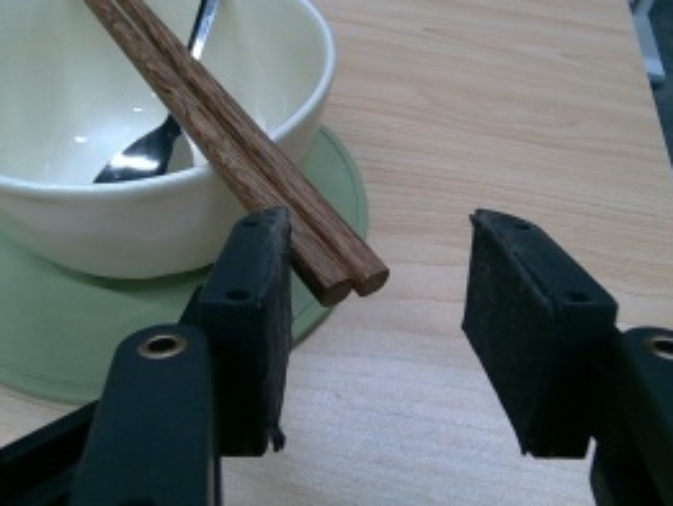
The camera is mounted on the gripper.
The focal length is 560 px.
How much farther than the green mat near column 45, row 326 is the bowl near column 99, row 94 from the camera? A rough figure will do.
35 millimetres.
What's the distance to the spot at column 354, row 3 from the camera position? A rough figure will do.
325 millimetres.
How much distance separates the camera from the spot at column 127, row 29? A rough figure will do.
165 millimetres.
